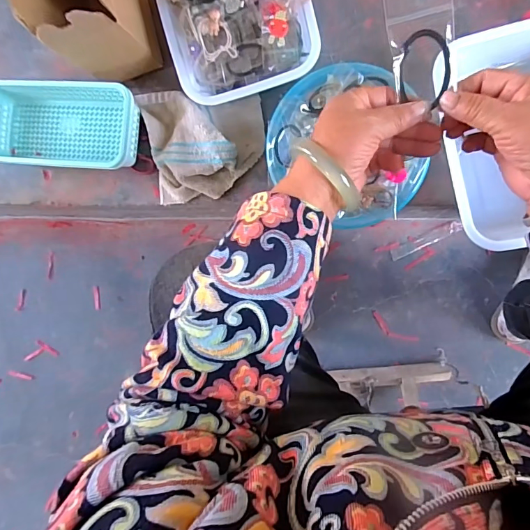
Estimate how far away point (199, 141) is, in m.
0.609
